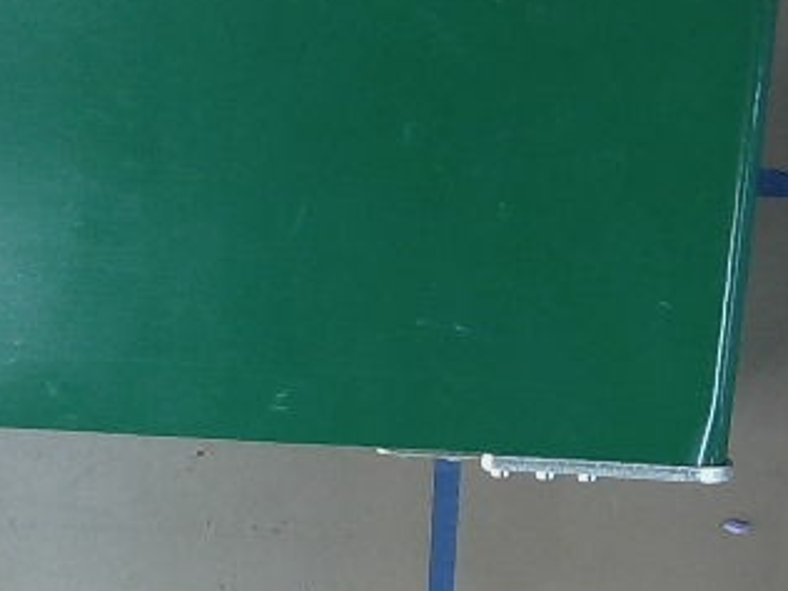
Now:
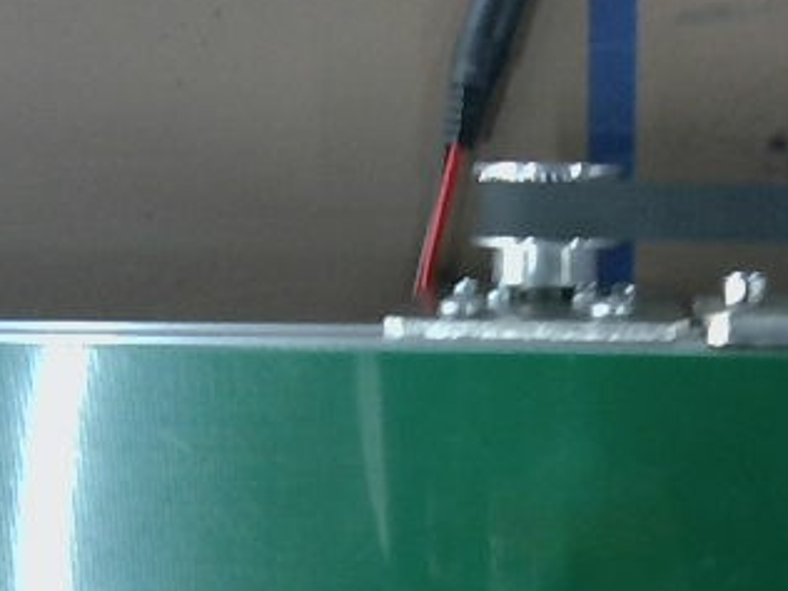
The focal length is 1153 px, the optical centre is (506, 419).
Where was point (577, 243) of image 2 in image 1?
out of view
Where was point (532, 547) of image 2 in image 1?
[416, 72]
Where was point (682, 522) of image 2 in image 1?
[500, 61]
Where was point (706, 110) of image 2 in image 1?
out of view
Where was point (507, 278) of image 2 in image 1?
out of view
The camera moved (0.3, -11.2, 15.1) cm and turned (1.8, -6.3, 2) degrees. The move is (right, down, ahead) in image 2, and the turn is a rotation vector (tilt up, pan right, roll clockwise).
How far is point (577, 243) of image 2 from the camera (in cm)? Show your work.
In image 1: out of view, so can't triangulate
Depth ≈ 20.4 cm
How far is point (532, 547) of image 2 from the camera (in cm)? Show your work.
In image 1: (416, 72)
Lens distortion: small
With the camera's turn undone = (416, 72) rotated by (-1.8, 6.3, -2) degrees = (532, 113)
Shift in y = 113 - 547 = -434 px
Pixels from centre = 113 - 419 = -306 px
Depth = (focal length * move down - pixels from centre * move ahead) / shift = (1153 * (-11.2) - (-306) * 15.1) / (-434) = (-12913.6 - (-4620.6)) / (-434) = -8293 / (-434) = 19.1 cm
